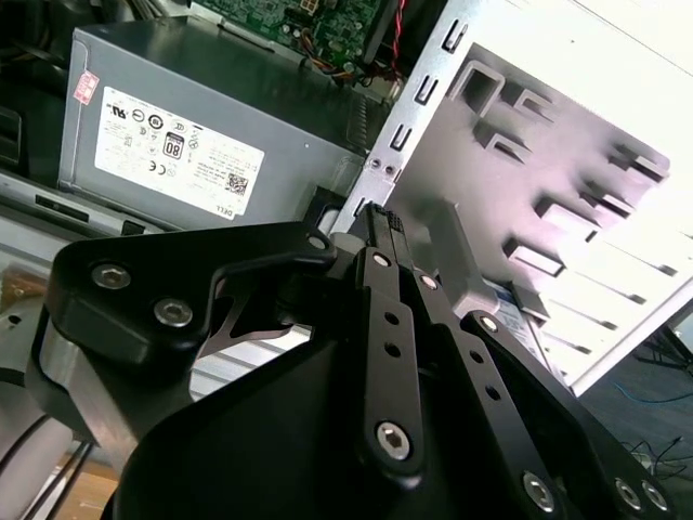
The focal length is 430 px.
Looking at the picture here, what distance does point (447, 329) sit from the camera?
0.335ft

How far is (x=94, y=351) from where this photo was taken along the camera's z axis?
0.073 metres

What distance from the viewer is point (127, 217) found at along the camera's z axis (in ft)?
0.724

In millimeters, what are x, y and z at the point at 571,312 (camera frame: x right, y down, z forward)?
(239, 58, 450)

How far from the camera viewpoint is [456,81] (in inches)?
11.82

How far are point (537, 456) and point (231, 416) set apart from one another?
5.1 centimetres

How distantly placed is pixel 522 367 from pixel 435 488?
4.9 cm

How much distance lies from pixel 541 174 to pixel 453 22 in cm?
24.0

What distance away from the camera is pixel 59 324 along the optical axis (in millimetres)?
73

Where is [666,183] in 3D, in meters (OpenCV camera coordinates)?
(0.281, -0.065, 0.371)

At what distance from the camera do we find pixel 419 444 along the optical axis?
6.5cm

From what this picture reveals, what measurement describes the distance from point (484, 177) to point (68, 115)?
30.1 cm

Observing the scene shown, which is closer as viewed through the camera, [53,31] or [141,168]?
[141,168]

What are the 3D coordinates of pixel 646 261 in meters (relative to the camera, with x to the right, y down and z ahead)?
(0.294, 0.004, 0.414)

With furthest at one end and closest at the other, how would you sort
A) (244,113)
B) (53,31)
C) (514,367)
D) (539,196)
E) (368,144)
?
(539,196) > (53,31) > (368,144) > (244,113) > (514,367)

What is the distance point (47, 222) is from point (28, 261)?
27.6cm

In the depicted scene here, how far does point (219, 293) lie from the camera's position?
93 millimetres

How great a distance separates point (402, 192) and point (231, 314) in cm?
29.8

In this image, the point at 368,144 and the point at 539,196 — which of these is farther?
the point at 539,196

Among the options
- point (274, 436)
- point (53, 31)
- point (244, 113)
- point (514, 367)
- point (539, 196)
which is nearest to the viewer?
point (274, 436)

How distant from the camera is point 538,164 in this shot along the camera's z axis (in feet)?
1.182

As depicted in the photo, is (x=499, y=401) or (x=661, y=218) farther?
(x=661, y=218)

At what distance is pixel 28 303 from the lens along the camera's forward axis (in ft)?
1.502
